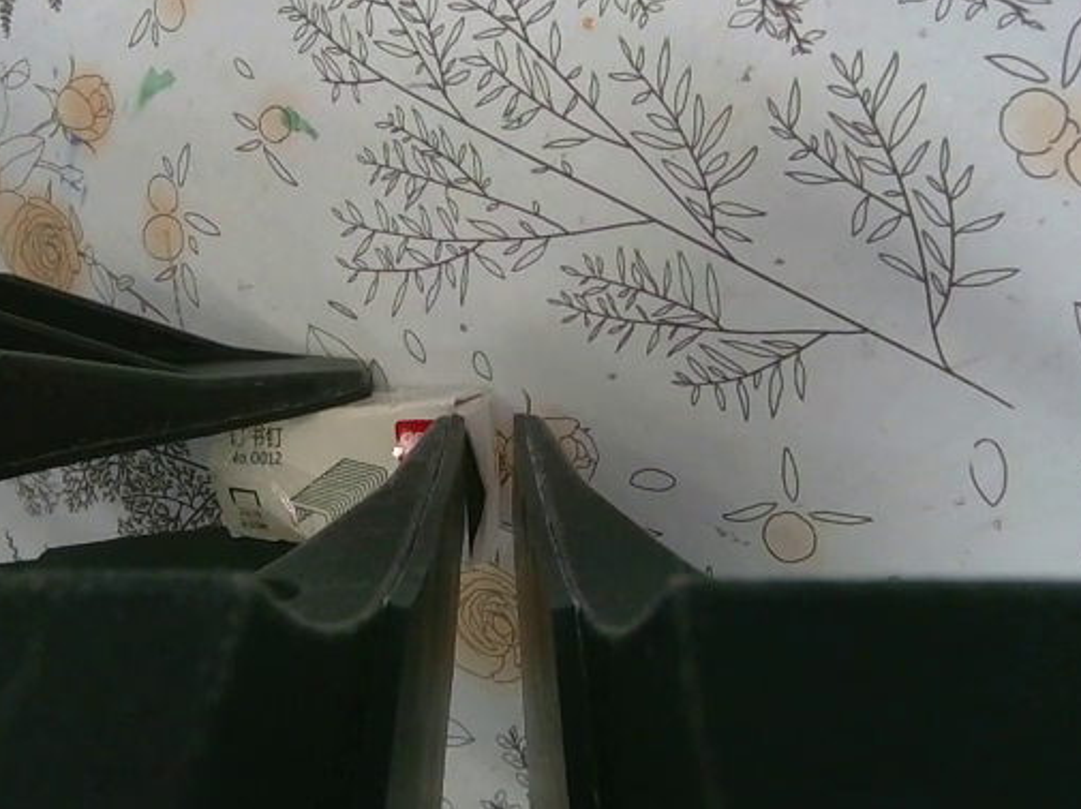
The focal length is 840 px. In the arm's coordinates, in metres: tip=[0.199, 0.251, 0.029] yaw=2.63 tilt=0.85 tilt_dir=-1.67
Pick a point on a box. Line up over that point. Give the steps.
Box: at (287, 476)
Where the gripper would land: (525, 415)
Offset right in the picture ≈ -0.041 m
Offset up in the picture ≈ -0.011 m
Picture right, in the arm's axes = (cos(yaw), sin(yaw)) = (cos(2.63), sin(2.63)) = (-0.872, 0.490)
Picture up, in the arm's axes = (-sin(yaw), cos(yaw)) = (-0.490, -0.872)
Move = offset right × picture right + offset up × picture up = -0.041 × (-0.872, 0.490) + (-0.011) × (-0.490, -0.872) = (0.041, -0.010) m
Goal = tip + move = (0.199, 0.251) + (0.041, -0.010) = (0.240, 0.241) m
Distance to move = √(0.041² + (-0.010)²) = 0.042 m
Already lined up (within 0.02 m)? 0.042 ≥ 0.02, so no
